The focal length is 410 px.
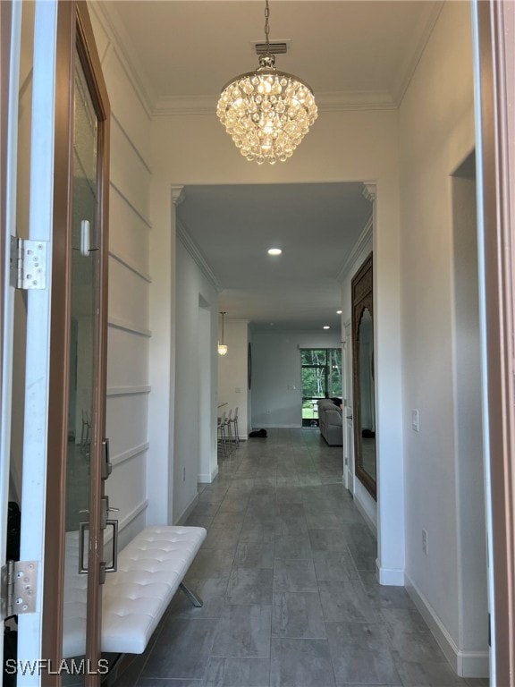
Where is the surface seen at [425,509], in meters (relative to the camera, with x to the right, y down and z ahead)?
(0.93, 0.92, 2.30)

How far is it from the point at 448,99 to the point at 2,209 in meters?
2.04

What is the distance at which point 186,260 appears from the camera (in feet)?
13.8

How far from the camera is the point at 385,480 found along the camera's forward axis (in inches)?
107

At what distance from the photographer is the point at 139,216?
2.66m

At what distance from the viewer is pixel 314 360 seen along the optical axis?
12.9 m

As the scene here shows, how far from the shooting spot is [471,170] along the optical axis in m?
1.91

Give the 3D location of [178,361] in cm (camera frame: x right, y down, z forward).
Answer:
(-74, 17, 385)

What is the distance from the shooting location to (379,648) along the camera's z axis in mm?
2082

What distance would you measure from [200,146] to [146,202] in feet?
1.89

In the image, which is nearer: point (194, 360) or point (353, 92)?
point (353, 92)

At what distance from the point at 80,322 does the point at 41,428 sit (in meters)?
0.57

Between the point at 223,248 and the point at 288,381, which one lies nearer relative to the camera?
the point at 223,248

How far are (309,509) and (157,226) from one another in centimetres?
329

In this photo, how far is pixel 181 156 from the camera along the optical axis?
116 inches

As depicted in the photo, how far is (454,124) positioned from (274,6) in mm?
1077

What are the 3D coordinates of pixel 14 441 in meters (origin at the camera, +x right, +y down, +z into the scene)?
(-0.58, 0.23, 0.99)

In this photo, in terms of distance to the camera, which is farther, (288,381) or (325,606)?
(288,381)

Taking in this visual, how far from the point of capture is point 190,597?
8.19 feet

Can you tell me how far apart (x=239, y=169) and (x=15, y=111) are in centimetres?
227

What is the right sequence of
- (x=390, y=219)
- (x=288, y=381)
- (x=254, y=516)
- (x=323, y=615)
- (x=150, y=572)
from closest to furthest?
(x=150, y=572)
(x=323, y=615)
(x=390, y=219)
(x=254, y=516)
(x=288, y=381)

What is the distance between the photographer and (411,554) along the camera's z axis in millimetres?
2561

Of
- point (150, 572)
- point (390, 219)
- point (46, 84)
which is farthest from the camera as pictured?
point (390, 219)
